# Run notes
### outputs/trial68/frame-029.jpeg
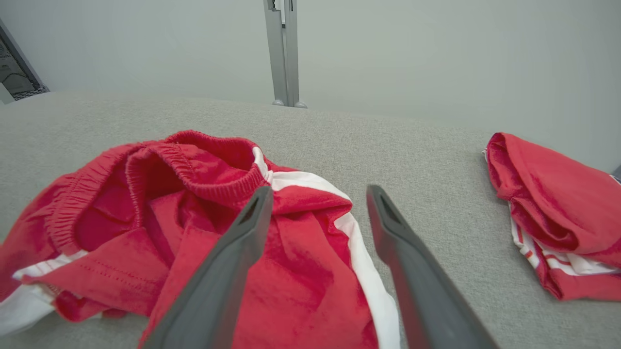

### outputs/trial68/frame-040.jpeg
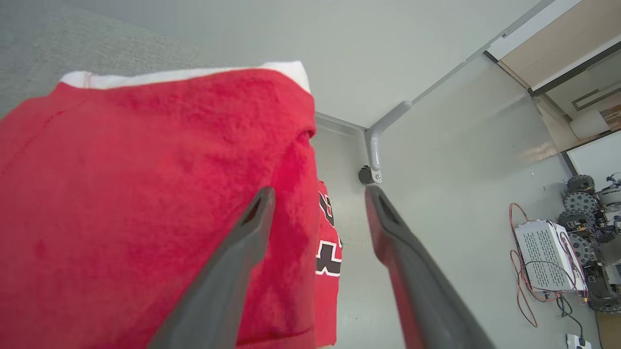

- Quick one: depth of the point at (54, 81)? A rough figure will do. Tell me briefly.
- I'd estimate 16 centimetres.
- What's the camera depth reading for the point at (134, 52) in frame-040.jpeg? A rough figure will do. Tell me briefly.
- 21 centimetres, roughly.
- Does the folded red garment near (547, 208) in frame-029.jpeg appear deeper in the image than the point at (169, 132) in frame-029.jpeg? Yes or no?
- No
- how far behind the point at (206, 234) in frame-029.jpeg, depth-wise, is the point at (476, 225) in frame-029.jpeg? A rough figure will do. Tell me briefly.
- Around 6 centimetres deeper.
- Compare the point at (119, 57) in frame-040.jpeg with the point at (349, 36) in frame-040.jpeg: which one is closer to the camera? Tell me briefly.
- the point at (119, 57) in frame-040.jpeg
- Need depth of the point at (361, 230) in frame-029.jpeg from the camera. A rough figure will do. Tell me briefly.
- Approximately 21 centimetres.
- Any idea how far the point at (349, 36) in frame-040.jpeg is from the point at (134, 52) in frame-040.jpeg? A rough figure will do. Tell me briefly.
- ~44 centimetres
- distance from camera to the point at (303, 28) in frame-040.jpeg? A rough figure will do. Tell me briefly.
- 50 centimetres.
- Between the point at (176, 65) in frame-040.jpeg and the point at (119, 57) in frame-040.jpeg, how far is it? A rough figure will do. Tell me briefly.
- Somewhere around 5 centimetres.
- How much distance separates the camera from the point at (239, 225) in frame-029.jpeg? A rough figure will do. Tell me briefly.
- 9 centimetres.
